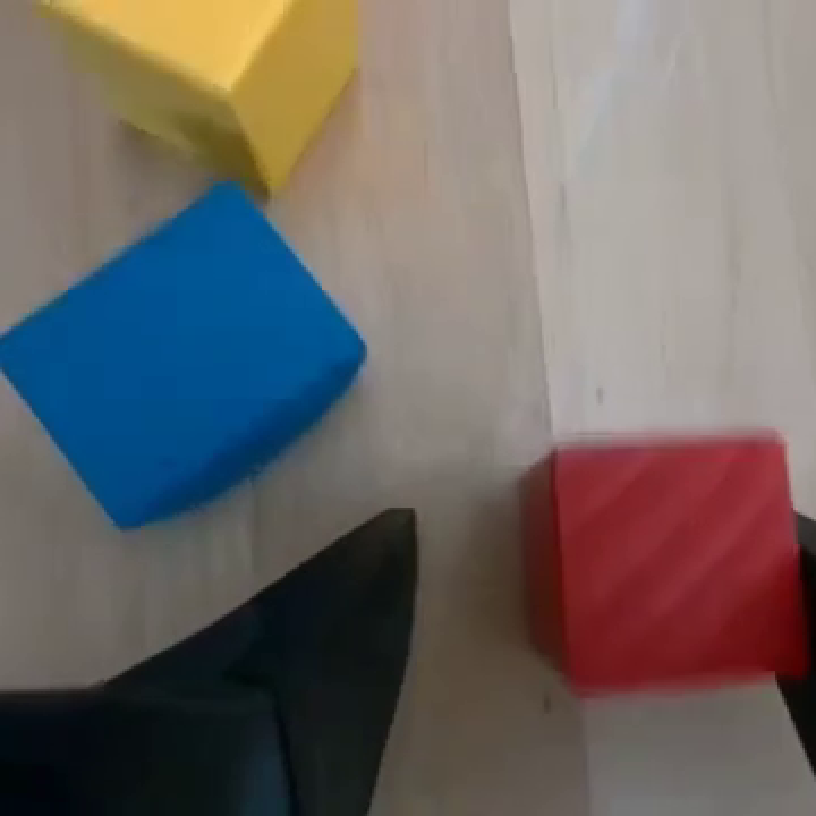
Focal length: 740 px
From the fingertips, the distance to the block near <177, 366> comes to 6.0 centimetres.
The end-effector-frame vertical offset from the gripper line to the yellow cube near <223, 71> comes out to 6.4 centimetres up.
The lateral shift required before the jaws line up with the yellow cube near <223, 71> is 4.5 centimetres left.
